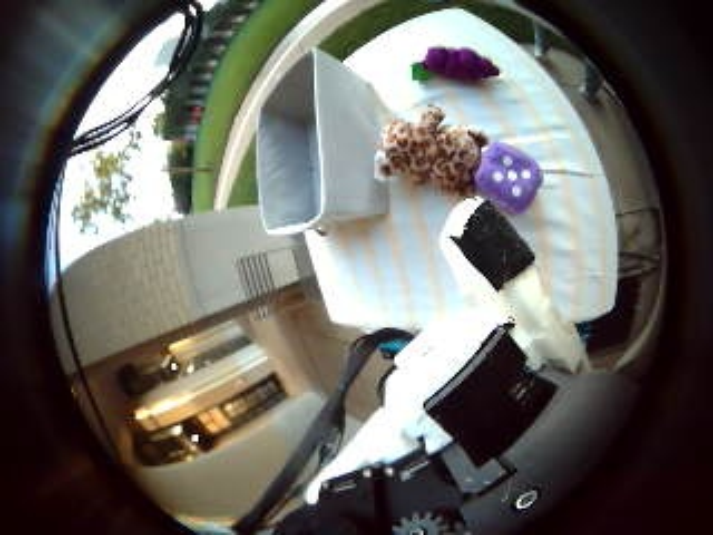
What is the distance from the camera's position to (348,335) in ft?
5.958

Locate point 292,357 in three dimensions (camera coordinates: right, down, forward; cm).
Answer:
(-138.2, 212.6, 339.0)

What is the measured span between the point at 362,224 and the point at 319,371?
312.5cm

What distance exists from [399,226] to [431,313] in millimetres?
182

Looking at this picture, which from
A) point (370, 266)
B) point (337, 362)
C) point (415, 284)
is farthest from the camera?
point (337, 362)

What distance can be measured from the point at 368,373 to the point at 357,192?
2.086 meters

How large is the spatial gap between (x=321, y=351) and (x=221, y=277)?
5.990ft

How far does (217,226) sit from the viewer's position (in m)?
1.135

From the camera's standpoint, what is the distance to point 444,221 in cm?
25.8

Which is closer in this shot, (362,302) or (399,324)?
(399,324)

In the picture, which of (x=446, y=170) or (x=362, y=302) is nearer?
(x=446, y=170)

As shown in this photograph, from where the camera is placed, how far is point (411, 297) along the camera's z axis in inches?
13.15

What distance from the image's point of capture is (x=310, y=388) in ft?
11.150

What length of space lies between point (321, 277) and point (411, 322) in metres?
0.292

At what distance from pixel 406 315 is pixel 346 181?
0.946 ft

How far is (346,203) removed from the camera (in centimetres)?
23.2

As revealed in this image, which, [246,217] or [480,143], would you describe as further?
[246,217]

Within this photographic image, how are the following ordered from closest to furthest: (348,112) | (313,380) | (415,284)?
(348,112), (415,284), (313,380)

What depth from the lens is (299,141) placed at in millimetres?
384

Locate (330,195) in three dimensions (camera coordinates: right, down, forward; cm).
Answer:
(-3.0, -8.8, 20.9)

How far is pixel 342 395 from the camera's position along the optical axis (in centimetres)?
22.3

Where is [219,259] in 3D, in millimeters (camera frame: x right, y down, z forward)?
(-1061, -30, 1113)

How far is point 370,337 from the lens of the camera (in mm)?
294
